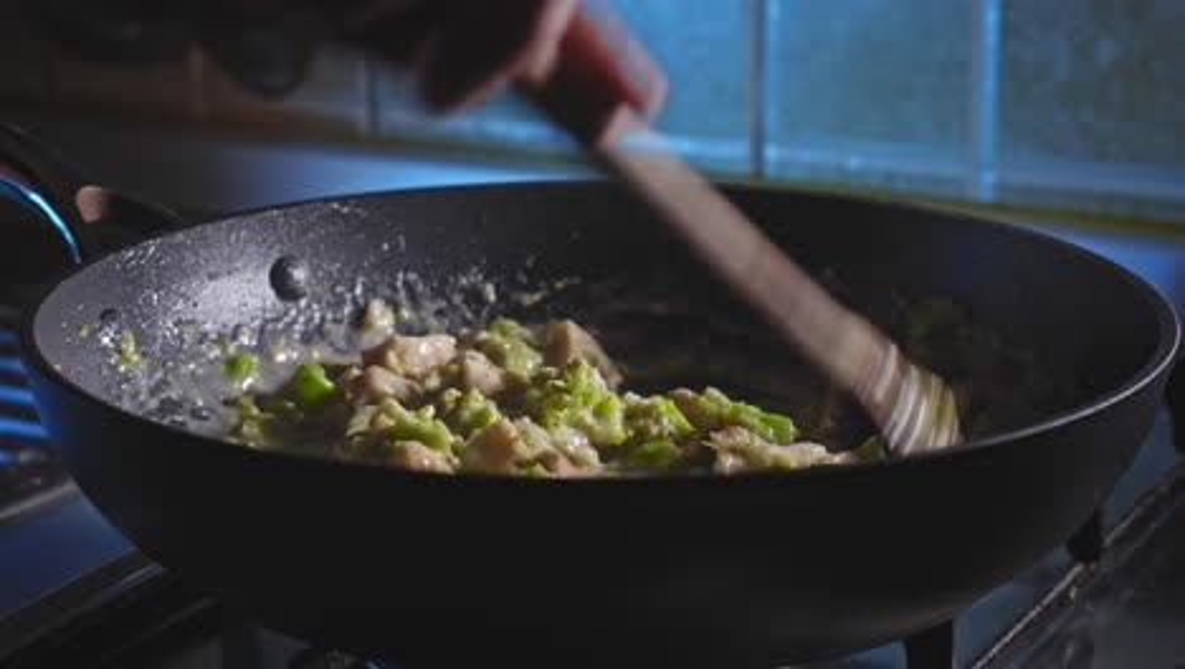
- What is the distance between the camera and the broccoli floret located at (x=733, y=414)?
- 60.9 centimeters.
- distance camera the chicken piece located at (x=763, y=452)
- 55.5 centimeters.
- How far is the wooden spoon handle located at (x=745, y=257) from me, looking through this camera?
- 55.3 centimeters.
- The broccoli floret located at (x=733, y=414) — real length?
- 3.3 centimeters.
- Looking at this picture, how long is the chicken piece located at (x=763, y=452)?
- 3.3 centimeters.
